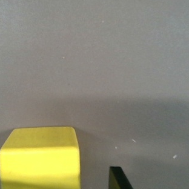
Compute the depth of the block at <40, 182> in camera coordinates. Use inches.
I'd estimate 5.7 inches.
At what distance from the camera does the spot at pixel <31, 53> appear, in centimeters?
I'd say 17.7 centimeters.
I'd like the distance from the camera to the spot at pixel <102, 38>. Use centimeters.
18.3 centimeters from the camera.
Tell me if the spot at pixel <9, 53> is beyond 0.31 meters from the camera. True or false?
false
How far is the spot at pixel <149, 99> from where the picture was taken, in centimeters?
Its depth is about 19.5 centimeters.
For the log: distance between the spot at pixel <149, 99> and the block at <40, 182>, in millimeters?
Close to 105 millimeters.
